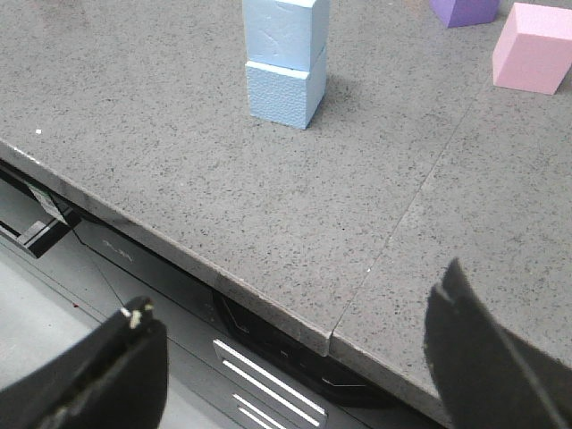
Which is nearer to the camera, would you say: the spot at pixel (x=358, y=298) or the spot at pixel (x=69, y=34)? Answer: the spot at pixel (x=358, y=298)
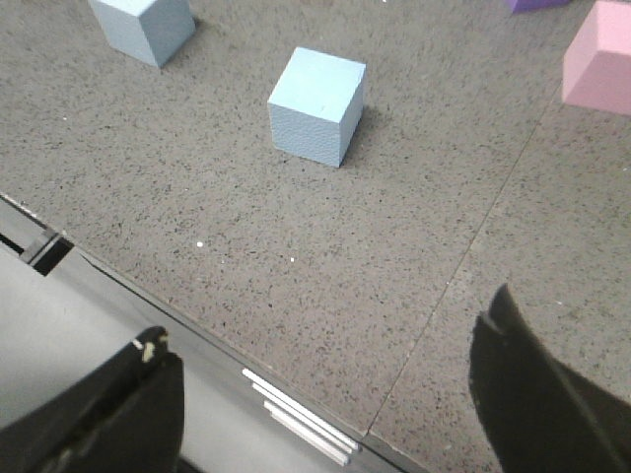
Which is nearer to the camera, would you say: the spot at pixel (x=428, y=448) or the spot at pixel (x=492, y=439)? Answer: the spot at pixel (x=492, y=439)
